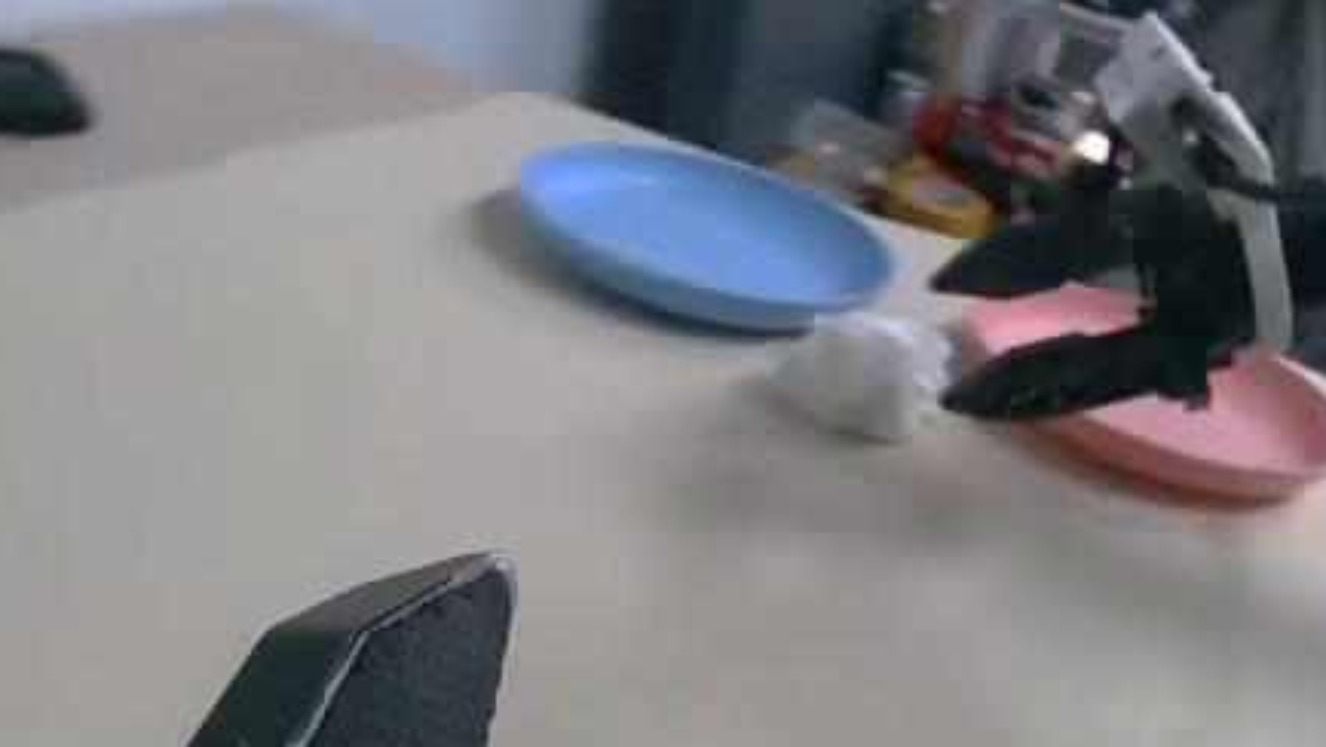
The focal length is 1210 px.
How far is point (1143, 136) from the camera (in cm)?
37.0
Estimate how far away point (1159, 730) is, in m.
0.368
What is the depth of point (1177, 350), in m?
0.411
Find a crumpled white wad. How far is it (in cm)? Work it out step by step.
Location: (868, 375)
Edge pixels: (846, 433), (876, 314)
Apparent size = √((876 − 846)² + (433 − 314)²) = 123 px
Real size ≈ 5.0 cm
Distance = focal length × real size / apparent size = 1210 × 5.0 / 123 = 49.2 cm
